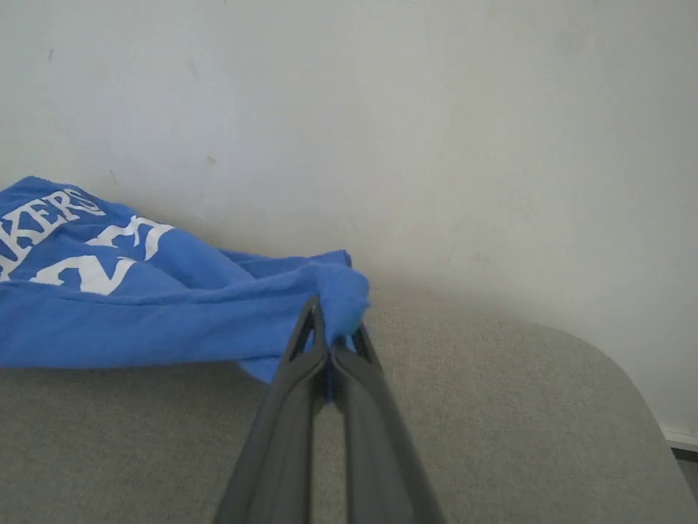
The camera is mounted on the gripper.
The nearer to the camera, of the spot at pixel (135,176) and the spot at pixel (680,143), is the spot at pixel (680,143).
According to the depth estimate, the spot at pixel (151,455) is 18.9 centimetres from the camera.
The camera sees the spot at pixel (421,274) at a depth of 44.3 centimetres.
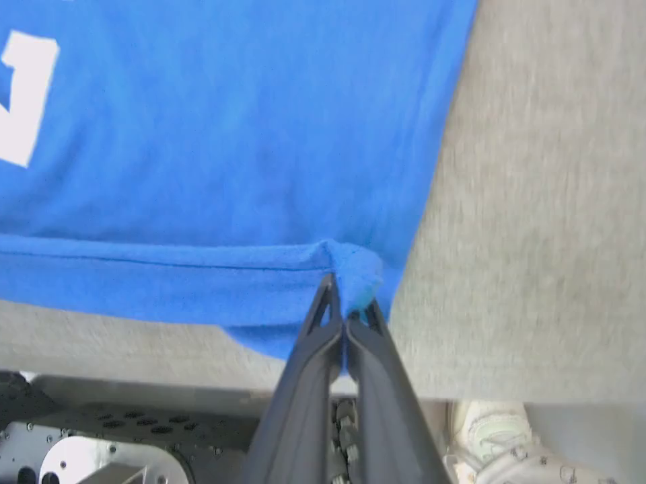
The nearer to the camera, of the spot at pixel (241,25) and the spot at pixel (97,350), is the spot at pixel (241,25).
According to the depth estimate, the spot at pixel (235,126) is 15.7 centimetres from the camera.
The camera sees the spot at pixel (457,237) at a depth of 16.3 centimetres.
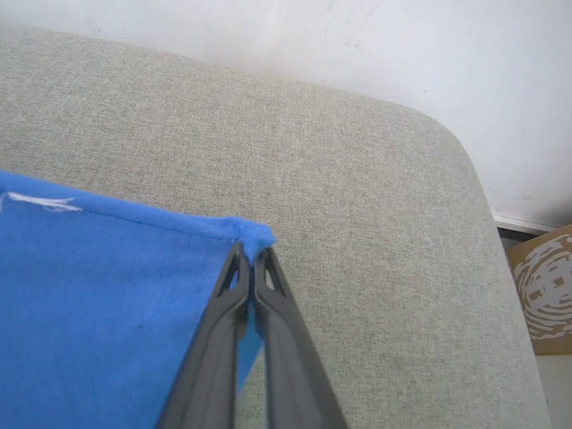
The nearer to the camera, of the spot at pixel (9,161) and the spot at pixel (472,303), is the spot at pixel (9,161).
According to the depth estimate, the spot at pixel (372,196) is 24.0 centimetres from the camera.
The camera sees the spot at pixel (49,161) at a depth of 16.8 centimetres.
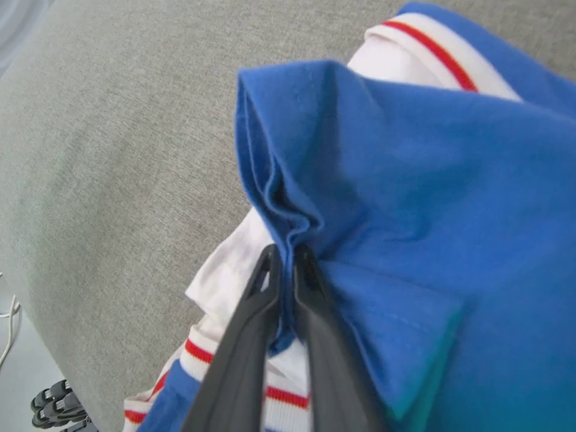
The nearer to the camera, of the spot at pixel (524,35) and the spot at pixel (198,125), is the spot at pixel (524,35).
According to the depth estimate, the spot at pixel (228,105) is 16.6 centimetres from the camera.
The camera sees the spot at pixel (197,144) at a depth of 16.9 centimetres.
